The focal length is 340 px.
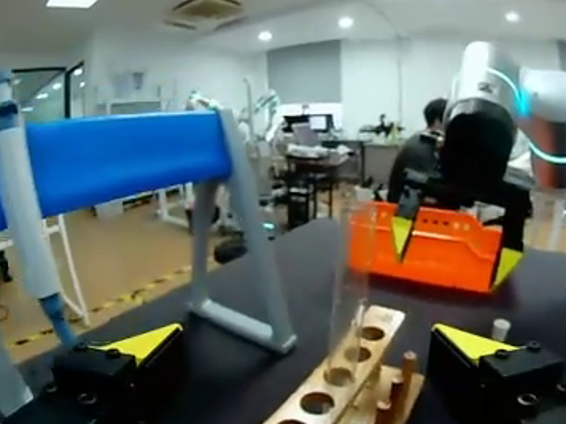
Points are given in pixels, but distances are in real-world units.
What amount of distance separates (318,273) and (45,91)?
5.97 metres

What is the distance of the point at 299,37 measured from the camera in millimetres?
5205

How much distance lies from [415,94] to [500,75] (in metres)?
5.10

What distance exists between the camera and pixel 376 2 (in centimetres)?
333.5

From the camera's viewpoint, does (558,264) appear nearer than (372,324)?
No

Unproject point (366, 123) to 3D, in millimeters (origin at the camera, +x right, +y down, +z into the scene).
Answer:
(1385, -1489, 5389)

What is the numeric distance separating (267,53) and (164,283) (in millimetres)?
5424

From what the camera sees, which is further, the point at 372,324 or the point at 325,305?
the point at 325,305

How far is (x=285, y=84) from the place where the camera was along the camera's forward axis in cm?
613.8

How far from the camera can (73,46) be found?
13.830 ft

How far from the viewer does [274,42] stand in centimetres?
550.8

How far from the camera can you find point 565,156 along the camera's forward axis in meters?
0.32

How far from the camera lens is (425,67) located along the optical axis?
15.100ft

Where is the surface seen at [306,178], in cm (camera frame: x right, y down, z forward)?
(23.2, -33.6, 339.6)

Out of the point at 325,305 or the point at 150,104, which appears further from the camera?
the point at 150,104

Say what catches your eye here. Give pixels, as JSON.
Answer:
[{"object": "tube", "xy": [344, 310]}]

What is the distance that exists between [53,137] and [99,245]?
10.350 feet

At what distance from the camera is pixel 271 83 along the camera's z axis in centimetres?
633.7
